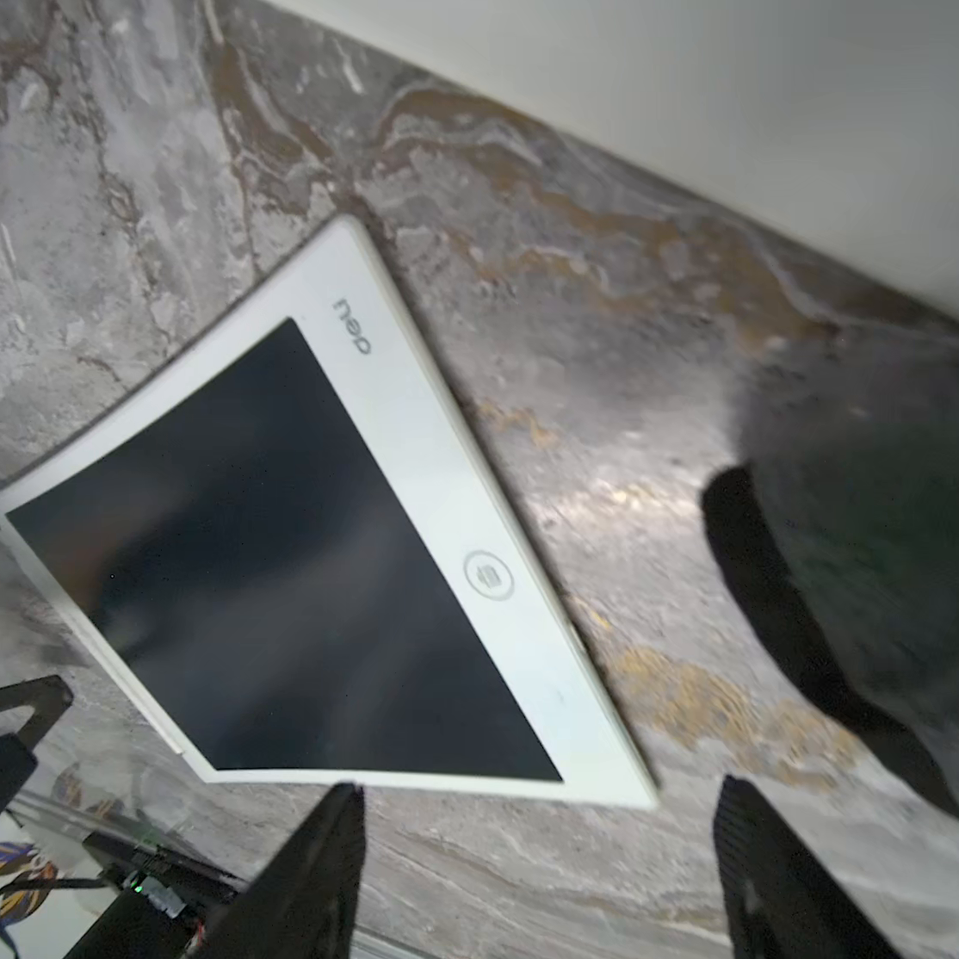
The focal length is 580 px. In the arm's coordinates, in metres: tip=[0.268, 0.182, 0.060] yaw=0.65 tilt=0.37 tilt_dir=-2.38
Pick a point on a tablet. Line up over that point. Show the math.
Tablet: pixel (269, 539)
Going straight down, the gripper lands at: (634, 620)
Offset right in the image ≈ -0.113 m
Offset up in the image ≈ -0.006 m (measured in the arm's xy plane; from this camera angle, the point appears above the landing spot)
Image right, in the arm's axes = (cos(yaw), sin(yaw)) = (cos(0.65), sin(0.65)) = (0.796, 0.605)
Image up, in the arm's axes = (-sin(yaw), cos(yaw)) = (-0.605, 0.796)
Move = offset right × image right + offset up × image up = -0.113 × (0.796, 0.605) + (-0.006) × (-0.605, 0.796) = (-0.086, -0.073) m
New position = tip + move = (0.268, 0.182) + (-0.086, -0.073) = (0.182, 0.109) m
Length of the move = √((-0.086)² + (-0.073)²) = 0.113 m
Lined up before the move (within 0.02 m)? 0.113 ≥ 0.02, so no
